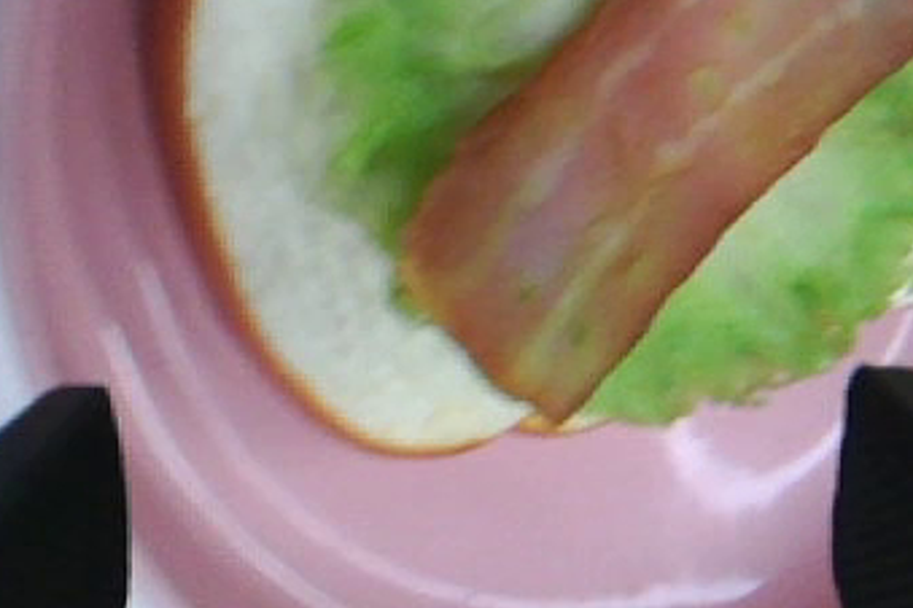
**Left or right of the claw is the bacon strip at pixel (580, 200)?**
right

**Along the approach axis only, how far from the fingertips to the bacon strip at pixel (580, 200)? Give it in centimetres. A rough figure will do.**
8 cm

